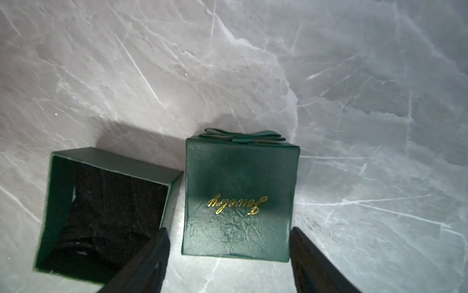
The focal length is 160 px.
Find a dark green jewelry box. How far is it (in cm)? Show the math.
Pixel: (241, 169)
Edges: (185, 190), (293, 197)
Apparent size = √((293 − 185)² + (197 − 190)²) = 108 px
True size ≈ 8.1 cm
Distance = focal length × true size / apparent size = 160 × 8.1 / 108 = 12.0 cm
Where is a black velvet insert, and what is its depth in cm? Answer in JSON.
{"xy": [117, 206], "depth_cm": 13.1}
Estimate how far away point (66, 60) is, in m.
0.14
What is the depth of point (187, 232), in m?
0.13
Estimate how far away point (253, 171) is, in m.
0.12
